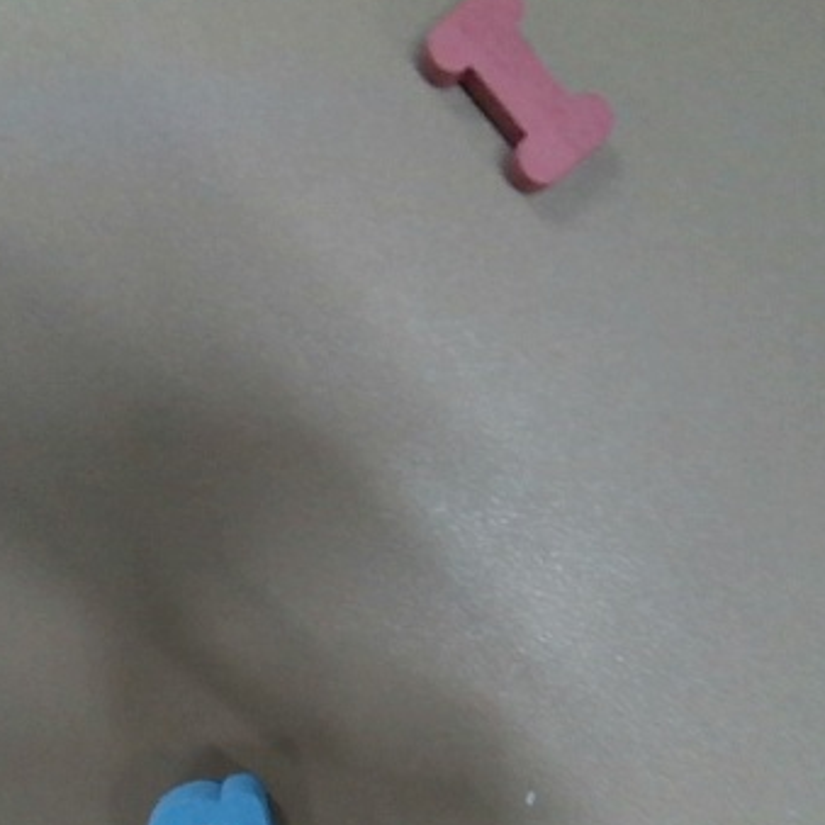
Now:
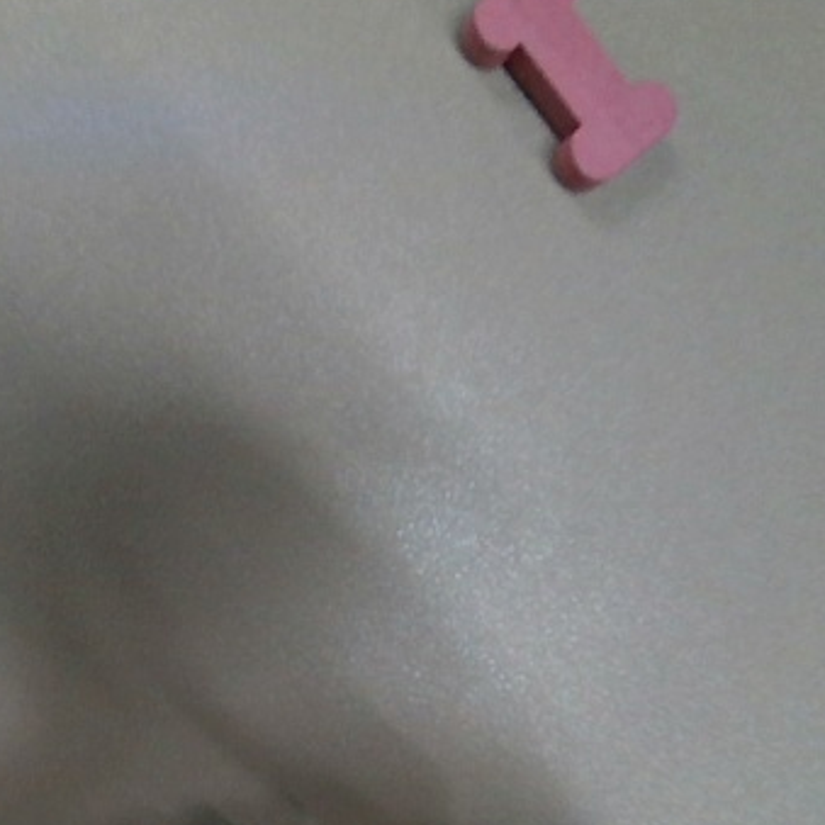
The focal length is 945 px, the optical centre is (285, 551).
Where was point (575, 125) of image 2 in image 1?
[522, 135]
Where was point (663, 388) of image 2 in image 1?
[613, 366]
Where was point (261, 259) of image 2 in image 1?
[249, 263]
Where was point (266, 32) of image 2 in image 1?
[248, 65]
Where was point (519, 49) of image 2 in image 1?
[470, 70]
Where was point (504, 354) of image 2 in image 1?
[468, 340]
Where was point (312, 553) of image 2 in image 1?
[301, 521]
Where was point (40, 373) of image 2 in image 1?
[60, 370]
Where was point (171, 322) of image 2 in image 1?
[172, 321]
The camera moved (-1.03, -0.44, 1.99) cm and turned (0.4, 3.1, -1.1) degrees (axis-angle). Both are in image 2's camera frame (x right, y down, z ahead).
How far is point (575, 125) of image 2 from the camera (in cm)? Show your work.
Match in image 1: (522, 135)
Lens distortion: small
Without the rotation = (522, 135) rotated by (-0.4, -3.1, 1.1) degrees = (475, 152)
Shift in x = 475 - 575 = -100 px
Pixels from centre = 475 - 285 = 190 px
Depth = (focal length × move right - pixels from centre × move ahead) / shift = (945 × (-1.03) - 190 × 1.99) / (-100) = (-973.35 - 378.1) / (-100) = -1351.45 / (-100) = 13.5 cm
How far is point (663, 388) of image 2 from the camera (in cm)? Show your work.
Match in image 1: (613, 366)
Lens distortion: small
Without the rotation = (613, 366) rotated by (-0.4, -3.1, 1.1) degrees = (560, 382)
Shift in x = 560 - 663 = -103 px
Pixels from centre = 560 - 285 = 275 px
Depth = (focal length × move right - pixels from centre × move ahead) / shift = (945 × (-1.03) - 275 × 1.99) / (-103) = (-973.35 - 547.25) / (-103) = -1520.6 / (-103) = 14.8 cm
